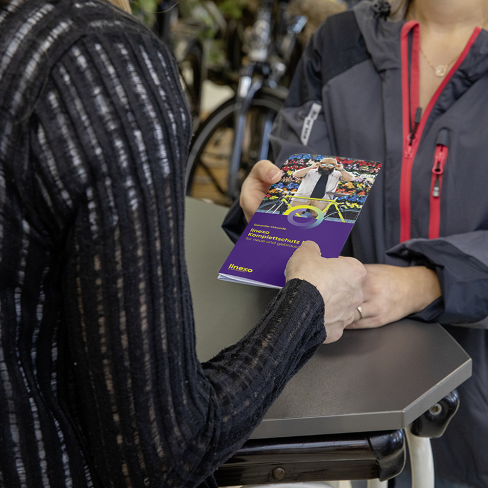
End to end, the brochure at (300, 217) spans about 224 mm.
For the brochure at (300, 217), the width is 115 mm.
